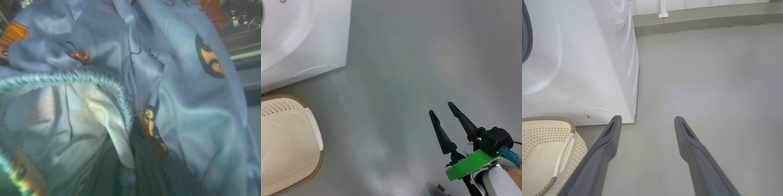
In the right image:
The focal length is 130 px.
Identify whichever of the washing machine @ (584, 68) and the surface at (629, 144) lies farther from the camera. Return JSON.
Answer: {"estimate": "surface at (629, 144)"}
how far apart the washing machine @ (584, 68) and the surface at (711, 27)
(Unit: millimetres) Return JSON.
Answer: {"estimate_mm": 1005}
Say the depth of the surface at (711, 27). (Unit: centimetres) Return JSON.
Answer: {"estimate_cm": 98.1}
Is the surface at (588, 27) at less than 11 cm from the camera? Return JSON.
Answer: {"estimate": false}
